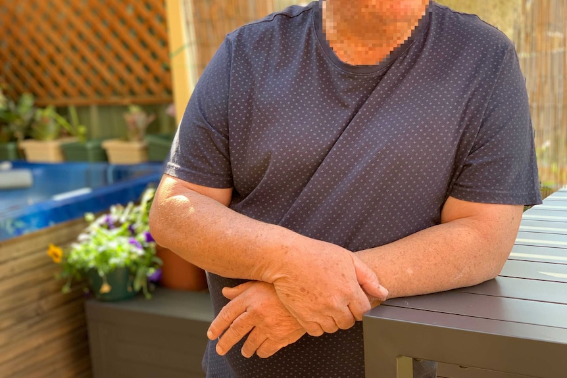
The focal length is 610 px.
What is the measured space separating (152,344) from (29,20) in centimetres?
270

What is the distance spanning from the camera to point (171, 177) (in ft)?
2.60

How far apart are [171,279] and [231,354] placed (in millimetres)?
1014

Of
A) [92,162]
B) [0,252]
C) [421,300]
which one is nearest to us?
[421,300]

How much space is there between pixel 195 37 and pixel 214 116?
1.22 m

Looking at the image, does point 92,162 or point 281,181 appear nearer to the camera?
point 281,181

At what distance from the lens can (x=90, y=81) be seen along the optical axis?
11.4 feet

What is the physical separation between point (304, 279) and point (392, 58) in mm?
293

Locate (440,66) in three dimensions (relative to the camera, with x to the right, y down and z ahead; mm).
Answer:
(191, -149, 745)

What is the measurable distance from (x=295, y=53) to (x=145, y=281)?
1.15m

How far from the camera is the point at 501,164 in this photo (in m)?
0.71

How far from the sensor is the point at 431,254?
710mm

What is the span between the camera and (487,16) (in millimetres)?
1444

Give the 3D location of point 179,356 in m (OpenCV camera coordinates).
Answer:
(-0.28, 0.45, 1.64)

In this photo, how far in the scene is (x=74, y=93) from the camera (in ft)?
11.6

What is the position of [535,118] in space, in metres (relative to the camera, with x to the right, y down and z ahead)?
(0.66, -0.19, 1.62)

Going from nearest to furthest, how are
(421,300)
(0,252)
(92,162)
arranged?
(421,300)
(0,252)
(92,162)

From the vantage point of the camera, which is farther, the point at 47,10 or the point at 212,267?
the point at 47,10

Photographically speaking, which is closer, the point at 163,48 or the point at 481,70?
the point at 481,70

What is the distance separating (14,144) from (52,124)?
0.30m

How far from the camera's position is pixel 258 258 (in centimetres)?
70

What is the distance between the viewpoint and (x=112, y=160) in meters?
3.02

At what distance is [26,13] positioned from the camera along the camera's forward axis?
3598 millimetres
